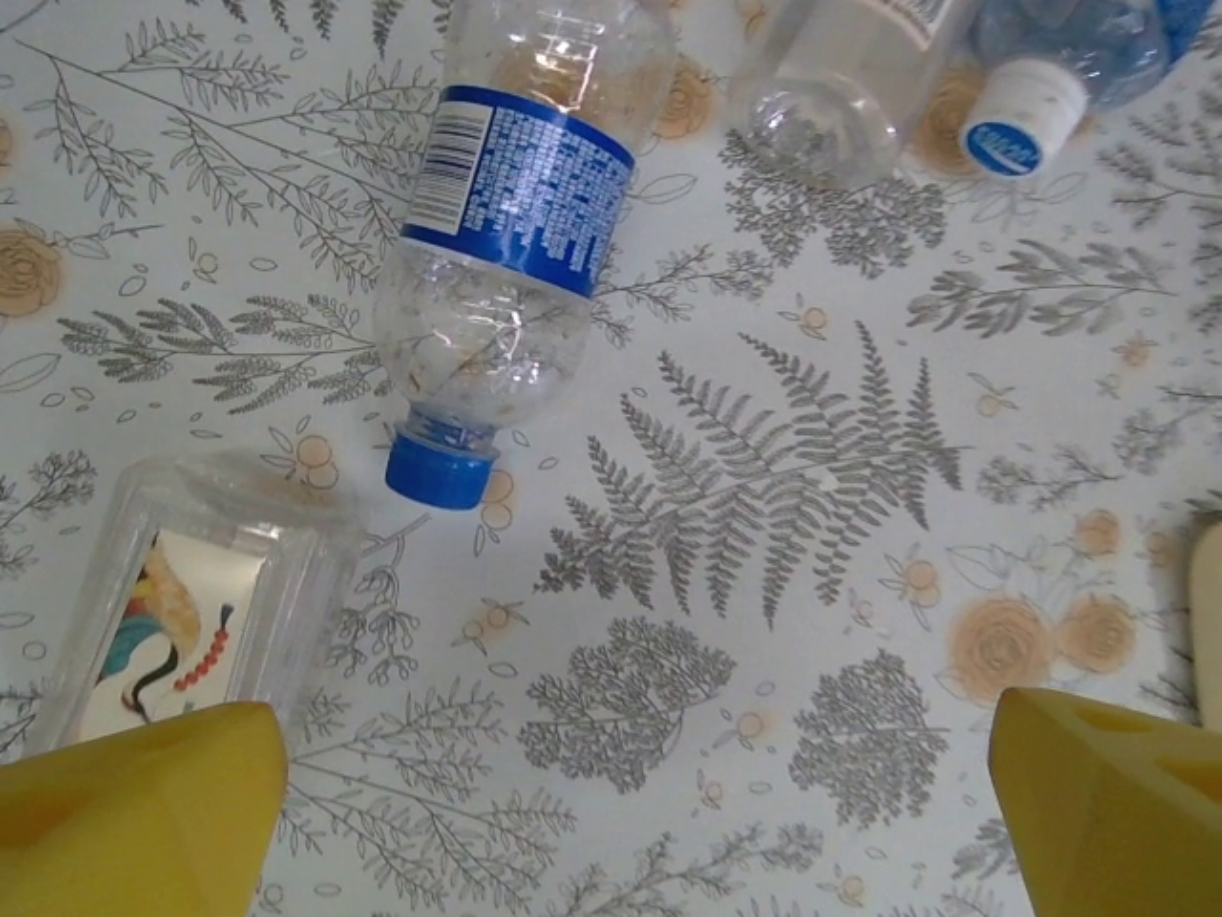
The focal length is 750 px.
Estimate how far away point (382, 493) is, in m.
0.241
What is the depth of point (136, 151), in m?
0.230
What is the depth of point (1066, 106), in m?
0.224
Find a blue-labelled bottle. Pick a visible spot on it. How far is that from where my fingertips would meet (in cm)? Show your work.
Where the fingertips would meet: pixel (631, 732), depth ≈ 9.4 cm
Blue-labelled bottle: pixel (558, 86), depth ≈ 18.6 cm
Forward = object depth − fingertip depth = 18.6 − 9.4 = 9.2 cm
Right of the fingertips ≈ -1.7 cm
Down from the fingertips ≈ -12.8 cm
Total distance = √(forward² + right² + down²) = √(9.2² + (-1.7)² + (-12.8)²) = 15.9 cm
